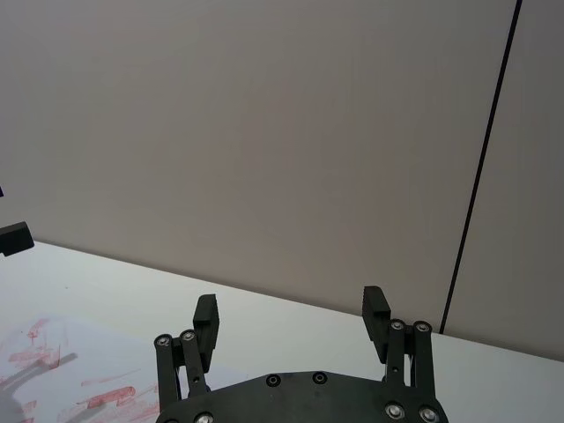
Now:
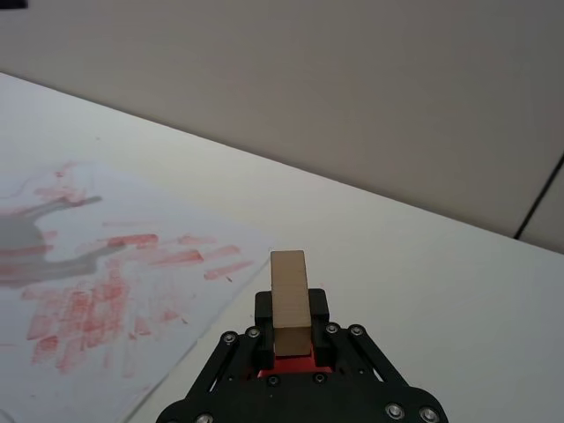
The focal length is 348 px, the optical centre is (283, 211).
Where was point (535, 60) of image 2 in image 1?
[419, 200]
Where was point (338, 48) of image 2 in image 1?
[274, 196]
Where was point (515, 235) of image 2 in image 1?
[439, 330]
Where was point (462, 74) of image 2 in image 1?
[371, 211]
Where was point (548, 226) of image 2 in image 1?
[462, 319]
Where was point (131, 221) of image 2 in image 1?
[108, 376]
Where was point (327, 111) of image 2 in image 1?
[272, 243]
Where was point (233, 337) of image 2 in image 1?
out of view
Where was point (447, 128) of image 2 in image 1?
[369, 250]
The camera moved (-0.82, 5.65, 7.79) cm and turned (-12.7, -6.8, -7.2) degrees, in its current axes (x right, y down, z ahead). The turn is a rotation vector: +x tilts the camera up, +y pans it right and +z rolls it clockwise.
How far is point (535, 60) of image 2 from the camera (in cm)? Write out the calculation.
Match in image 1: (419, 200)
Lens distortion: small
With the camera's turn undone = (419, 200) rotated by (12.7, 6.8, 7.2) degrees = (479, 140)
Disparity in y = 140 − 60 = 80 px
Pixels from centre = 140 − 211 = -71 px
Depth = (focal length × move down − pixels from centre × move ahead) ÷ disparity = (348 × 5.65 − (-71) × 7.79) ÷ 80 = (1966.2 − (-553.09)) ÷ 80 = 2519.29 ÷ 80 = 31.5 cm
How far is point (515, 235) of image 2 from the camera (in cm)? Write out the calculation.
Match in image 1: (439, 330)
Lens distortion: small
With the camera's turn undone = (439, 330) rotated by (12.7, 6.8, 7.2) degrees = (469, 274)
Disparity in x = 469 − 515 = -46 px
Pixels from centre = 469 − 283 = 186 px
Depth = (focal length × move right − pixels from centre × move ahead) ÷ disparity = (348 × (-0.82) − 186 × 7.79) ÷ (-46) = (-285.36 − 1448.94) ÷ (-46) = -1734.3 ÷ (-46) = 37.7 cm
